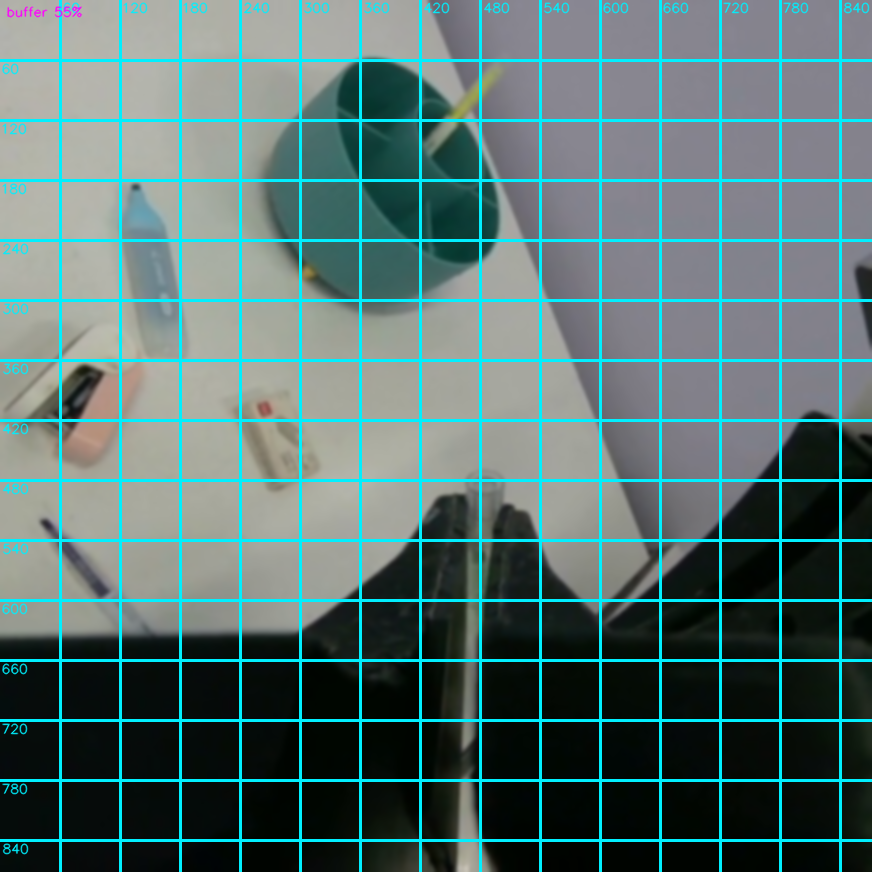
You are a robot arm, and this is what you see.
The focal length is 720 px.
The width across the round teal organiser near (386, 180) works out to 14.5 cm.
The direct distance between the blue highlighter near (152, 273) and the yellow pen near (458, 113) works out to 21.9 cm.
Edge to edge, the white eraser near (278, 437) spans 3.4 cm.
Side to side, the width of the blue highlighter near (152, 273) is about 2.3 cm.
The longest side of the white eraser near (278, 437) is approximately 5.8 cm.
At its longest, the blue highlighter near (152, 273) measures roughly 10.5 cm.
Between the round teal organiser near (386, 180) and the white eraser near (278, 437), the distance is 17.9 cm.
